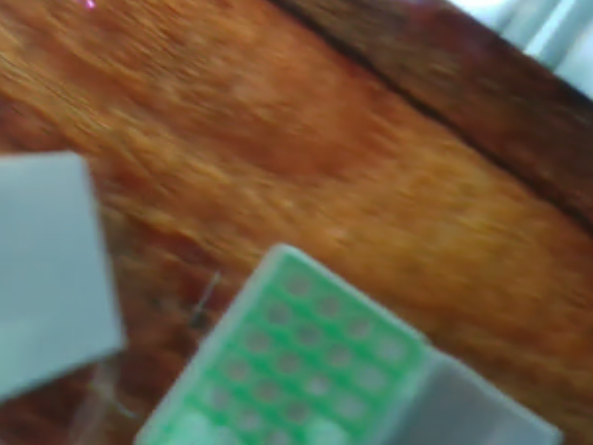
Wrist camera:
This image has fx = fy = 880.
(1) the point at (49,215) vs the point at (398,135), which is further away
Solution: the point at (398,135)
(2) Give the range difference of the point at (157,350) relative to the point at (67,282). [centimetres] Roughly is fine.
Solution: ~7cm
(3) Let me check the distance from the point at (484,303) to the point at (67,282). [centimetres] Roughly is fine.
Solution: ~26cm
